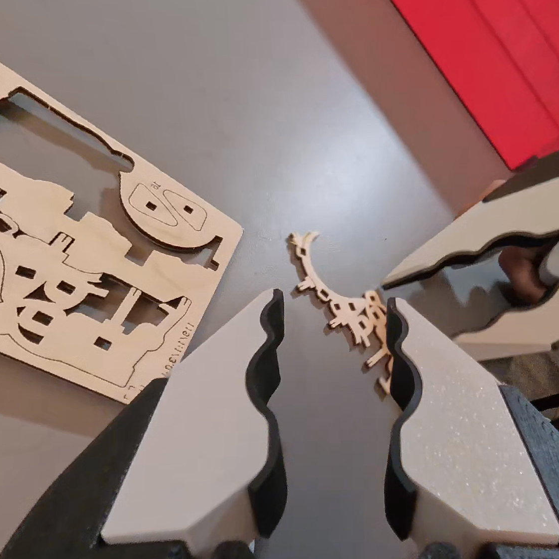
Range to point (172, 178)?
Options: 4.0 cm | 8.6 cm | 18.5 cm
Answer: 18.5 cm
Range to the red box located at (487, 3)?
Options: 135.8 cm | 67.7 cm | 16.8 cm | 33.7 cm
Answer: 33.7 cm
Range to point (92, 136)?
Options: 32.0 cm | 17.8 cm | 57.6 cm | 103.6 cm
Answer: 17.8 cm
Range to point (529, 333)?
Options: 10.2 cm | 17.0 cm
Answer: 17.0 cm
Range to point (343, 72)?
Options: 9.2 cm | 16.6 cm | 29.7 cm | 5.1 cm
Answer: 29.7 cm
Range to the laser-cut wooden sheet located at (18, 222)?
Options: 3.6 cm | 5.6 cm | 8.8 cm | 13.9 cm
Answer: 13.9 cm
